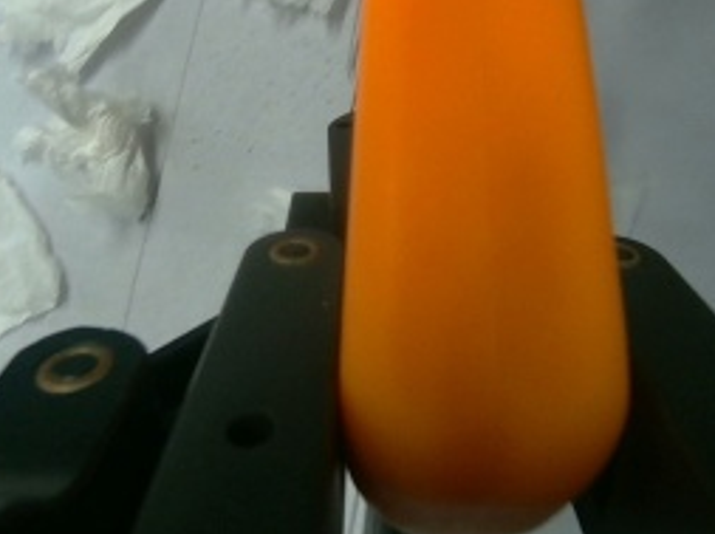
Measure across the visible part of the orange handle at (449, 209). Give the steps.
Real span ≈ 2.9 cm
Opposite edges: (351, 209), (606, 209)
Span in pixels = 606 - 351 = 255 px
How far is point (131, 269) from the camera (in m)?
0.19
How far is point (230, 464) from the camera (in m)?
0.05
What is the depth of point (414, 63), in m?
0.07
